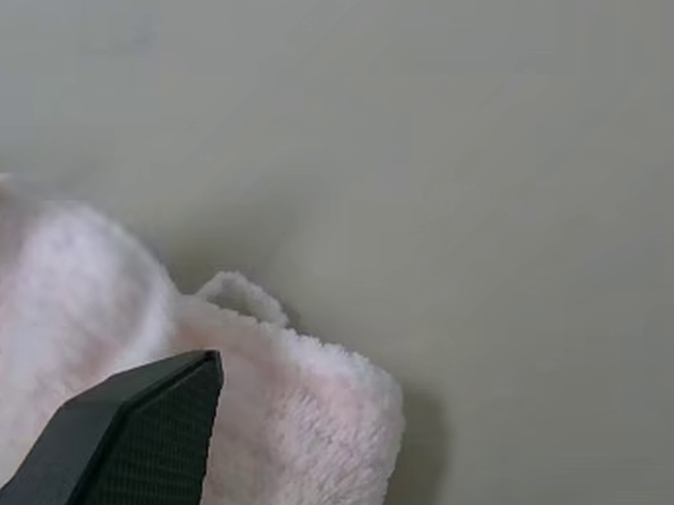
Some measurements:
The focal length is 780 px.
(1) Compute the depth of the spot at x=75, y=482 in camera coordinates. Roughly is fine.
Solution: ~7 cm.
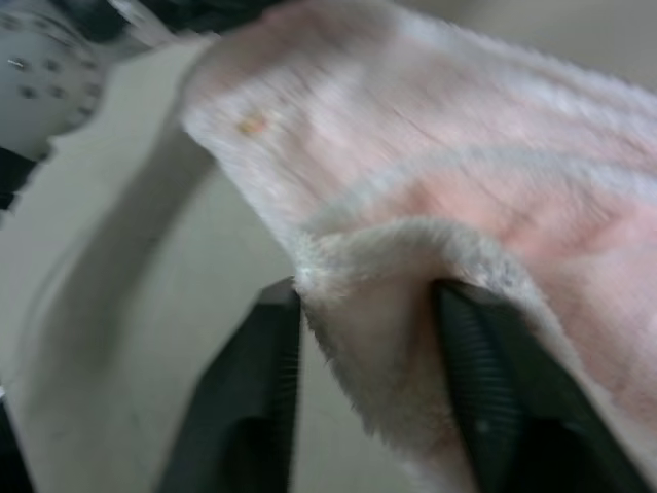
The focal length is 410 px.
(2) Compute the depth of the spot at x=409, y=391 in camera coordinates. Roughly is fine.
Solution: ~9 cm.
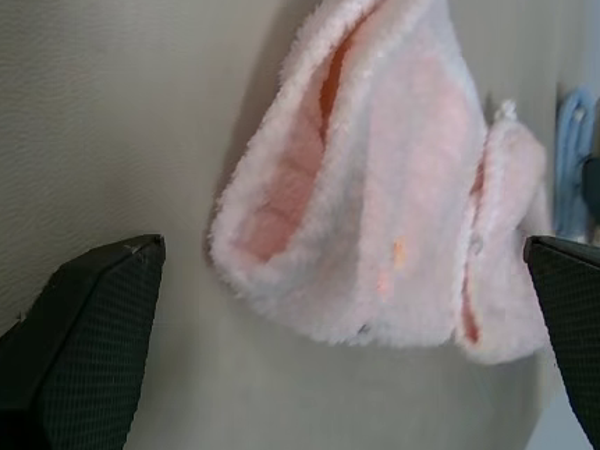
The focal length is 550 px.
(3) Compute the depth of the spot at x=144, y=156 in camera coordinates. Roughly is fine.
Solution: ~10 cm.
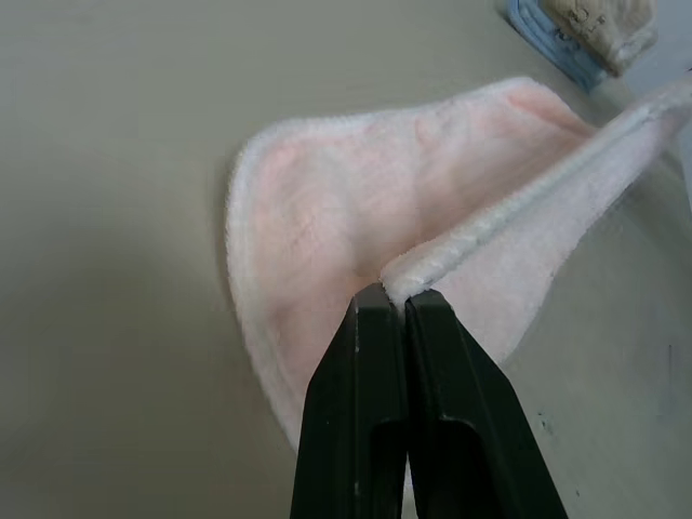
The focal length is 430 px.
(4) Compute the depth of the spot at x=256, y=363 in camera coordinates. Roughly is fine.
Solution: ~13 cm.
